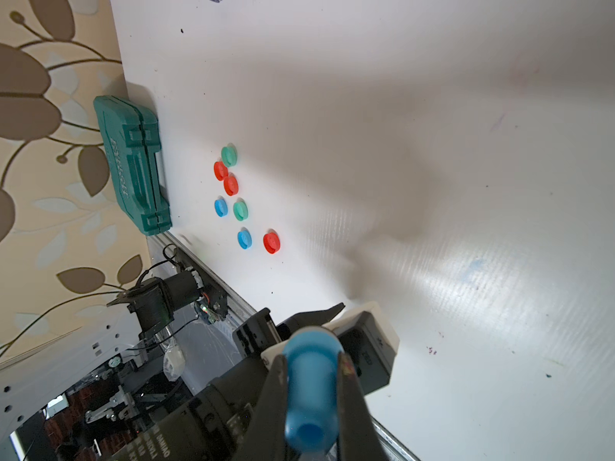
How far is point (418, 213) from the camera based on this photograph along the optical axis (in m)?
0.202

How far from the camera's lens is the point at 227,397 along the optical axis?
0.582ft

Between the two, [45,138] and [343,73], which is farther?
[45,138]

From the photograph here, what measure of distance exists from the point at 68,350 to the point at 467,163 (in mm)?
512

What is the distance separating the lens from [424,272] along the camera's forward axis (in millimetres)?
213

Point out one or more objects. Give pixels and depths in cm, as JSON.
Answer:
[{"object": "green tool case", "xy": [132, 172], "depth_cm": 50.9}, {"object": "blue stamp", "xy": [310, 403], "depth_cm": 7.2}]

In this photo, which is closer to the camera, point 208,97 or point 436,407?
point 436,407

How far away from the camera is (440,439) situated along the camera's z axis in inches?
9.93

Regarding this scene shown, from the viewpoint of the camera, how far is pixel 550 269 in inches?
6.25

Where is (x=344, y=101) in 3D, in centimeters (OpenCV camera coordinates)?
(3.1, -10.2, 21.5)

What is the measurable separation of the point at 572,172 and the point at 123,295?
0.581m

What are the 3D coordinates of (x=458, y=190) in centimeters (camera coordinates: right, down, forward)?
(10.6, -2.6, 17.9)

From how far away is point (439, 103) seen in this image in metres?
0.171

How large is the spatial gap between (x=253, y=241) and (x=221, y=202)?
77 millimetres

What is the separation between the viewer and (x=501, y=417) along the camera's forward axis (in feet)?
0.678

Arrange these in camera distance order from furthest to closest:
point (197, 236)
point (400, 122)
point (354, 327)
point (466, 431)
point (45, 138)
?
point (45, 138) > point (197, 236) > point (466, 431) > point (400, 122) > point (354, 327)

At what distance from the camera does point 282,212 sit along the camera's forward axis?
308mm

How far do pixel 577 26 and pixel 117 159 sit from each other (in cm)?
66.4
